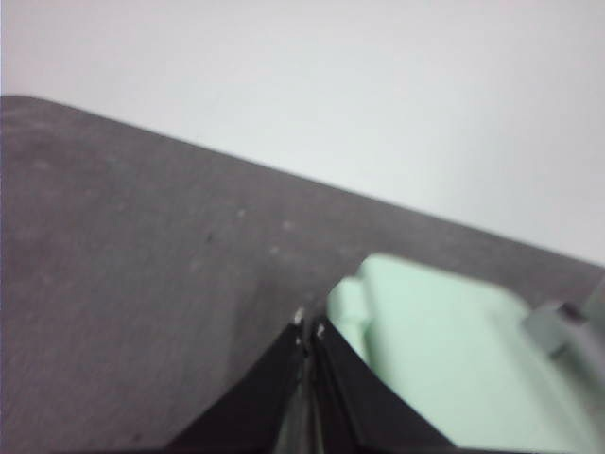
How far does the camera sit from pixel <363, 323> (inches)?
About 12.5 inches
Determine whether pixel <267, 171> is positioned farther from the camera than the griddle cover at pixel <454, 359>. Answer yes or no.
Yes
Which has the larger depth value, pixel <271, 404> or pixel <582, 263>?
Pixel <582, 263>
